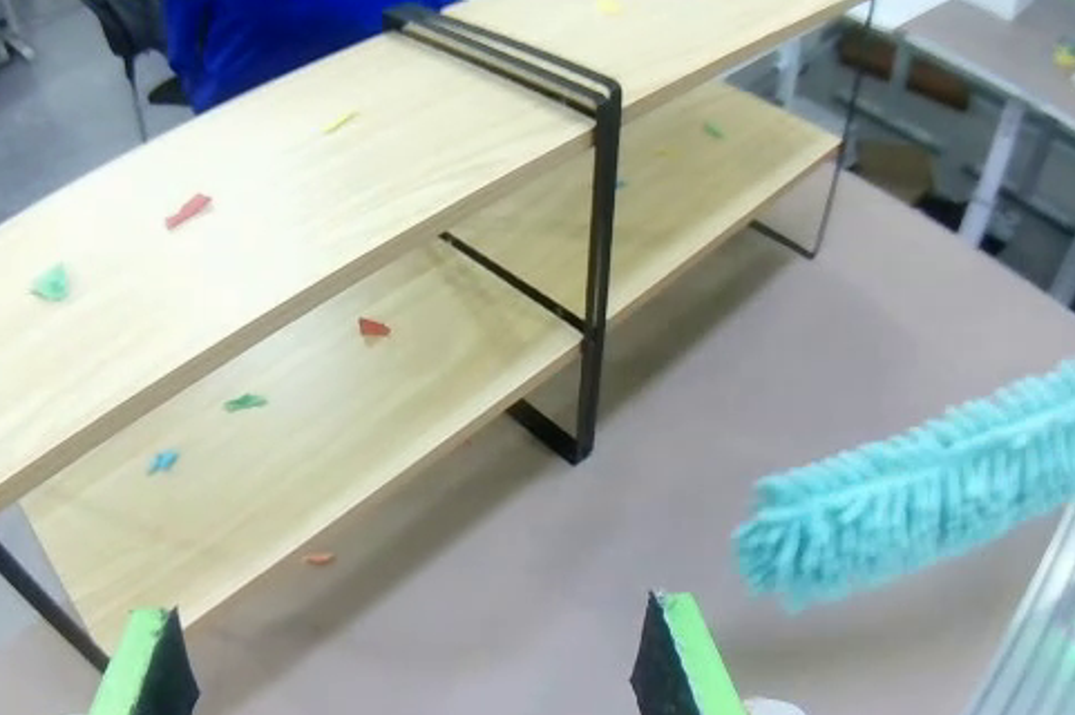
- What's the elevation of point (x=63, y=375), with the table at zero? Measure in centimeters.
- 34.0 cm
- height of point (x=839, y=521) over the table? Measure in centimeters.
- 18.5 cm
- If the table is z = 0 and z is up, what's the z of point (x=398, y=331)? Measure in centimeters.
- 15.9 cm
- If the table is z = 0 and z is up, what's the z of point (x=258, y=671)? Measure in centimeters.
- 0.0 cm
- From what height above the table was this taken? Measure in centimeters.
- 59.1 cm
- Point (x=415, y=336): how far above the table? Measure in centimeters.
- 16.0 cm
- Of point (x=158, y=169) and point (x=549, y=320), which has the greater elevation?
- point (x=158, y=169)
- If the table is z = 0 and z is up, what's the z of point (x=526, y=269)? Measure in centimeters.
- 16.1 cm
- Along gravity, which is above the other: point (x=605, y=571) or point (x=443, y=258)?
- point (x=443, y=258)
